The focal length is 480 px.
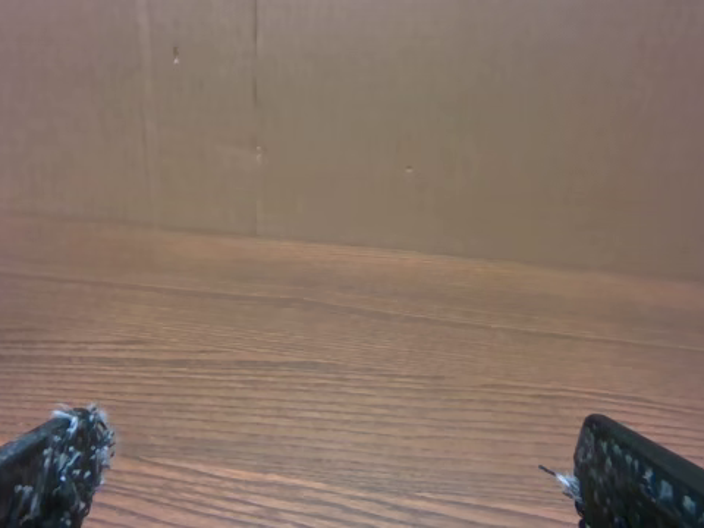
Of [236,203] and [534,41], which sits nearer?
[534,41]

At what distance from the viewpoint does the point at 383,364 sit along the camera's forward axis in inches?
16.31

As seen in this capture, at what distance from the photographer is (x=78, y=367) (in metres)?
0.383

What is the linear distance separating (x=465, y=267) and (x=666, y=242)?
0.258m

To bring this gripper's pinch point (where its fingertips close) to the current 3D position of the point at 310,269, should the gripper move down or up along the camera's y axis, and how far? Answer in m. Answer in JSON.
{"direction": "up", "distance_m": 0.028}

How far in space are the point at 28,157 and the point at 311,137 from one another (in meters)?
0.389

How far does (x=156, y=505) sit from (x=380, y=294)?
307 mm

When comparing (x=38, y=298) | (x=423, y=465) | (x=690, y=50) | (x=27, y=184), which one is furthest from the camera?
(x=27, y=184)

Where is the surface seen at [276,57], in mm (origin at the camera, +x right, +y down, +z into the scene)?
(-89, -242, 555)

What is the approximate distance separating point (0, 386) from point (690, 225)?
741 millimetres

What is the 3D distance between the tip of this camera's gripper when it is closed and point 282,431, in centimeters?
26.1

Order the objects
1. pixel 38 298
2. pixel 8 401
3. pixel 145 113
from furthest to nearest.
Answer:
pixel 145 113 > pixel 38 298 > pixel 8 401

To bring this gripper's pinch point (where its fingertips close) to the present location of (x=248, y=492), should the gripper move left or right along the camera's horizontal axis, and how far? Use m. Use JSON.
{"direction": "left", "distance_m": 0.062}

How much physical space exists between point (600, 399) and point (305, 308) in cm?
27.8

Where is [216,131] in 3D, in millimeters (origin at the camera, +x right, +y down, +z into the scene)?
(-171, -167, 596)

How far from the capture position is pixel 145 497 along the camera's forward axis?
282 mm

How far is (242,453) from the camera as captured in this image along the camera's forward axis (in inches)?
12.48

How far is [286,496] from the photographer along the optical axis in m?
0.291

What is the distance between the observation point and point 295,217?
63.4cm

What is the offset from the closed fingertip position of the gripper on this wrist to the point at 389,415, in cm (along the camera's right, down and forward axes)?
(2.9, 8.0, 26.4)

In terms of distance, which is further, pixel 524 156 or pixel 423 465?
pixel 524 156

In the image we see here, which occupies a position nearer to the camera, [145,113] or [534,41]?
[534,41]

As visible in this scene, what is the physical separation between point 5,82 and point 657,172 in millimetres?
818

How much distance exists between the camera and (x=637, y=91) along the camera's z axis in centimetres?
53.6

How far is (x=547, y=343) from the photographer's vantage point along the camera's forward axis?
0.461 m

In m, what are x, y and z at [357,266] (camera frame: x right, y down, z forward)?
(0.006, 0.003, 0.587)

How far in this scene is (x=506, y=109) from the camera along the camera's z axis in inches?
21.88
